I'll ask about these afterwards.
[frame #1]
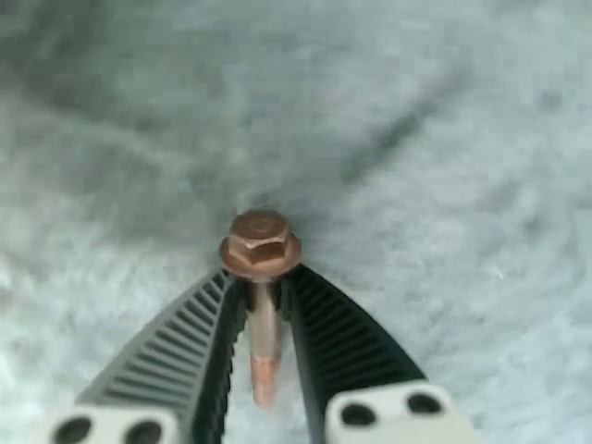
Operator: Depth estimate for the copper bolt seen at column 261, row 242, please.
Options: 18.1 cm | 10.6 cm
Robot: 10.6 cm
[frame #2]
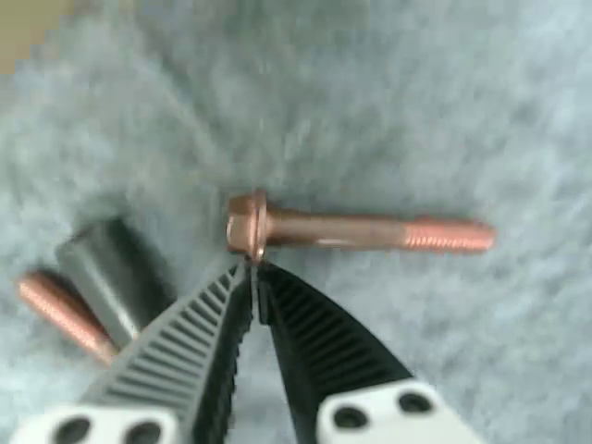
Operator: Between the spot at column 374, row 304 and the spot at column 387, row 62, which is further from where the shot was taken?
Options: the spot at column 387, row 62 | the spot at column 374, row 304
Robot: the spot at column 374, row 304
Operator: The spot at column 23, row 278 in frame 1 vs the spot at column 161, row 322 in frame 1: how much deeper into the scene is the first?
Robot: 2.2 cm.
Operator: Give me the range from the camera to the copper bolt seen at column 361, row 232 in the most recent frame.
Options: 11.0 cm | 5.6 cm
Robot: 11.0 cm
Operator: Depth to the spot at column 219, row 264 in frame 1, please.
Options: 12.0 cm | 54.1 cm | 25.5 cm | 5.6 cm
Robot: 12.0 cm
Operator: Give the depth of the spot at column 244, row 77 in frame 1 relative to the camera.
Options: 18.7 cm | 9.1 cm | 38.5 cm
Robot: 9.1 cm
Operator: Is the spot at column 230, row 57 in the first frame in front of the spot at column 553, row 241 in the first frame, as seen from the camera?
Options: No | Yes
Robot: Yes
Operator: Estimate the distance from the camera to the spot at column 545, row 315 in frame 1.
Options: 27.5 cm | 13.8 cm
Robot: 13.8 cm
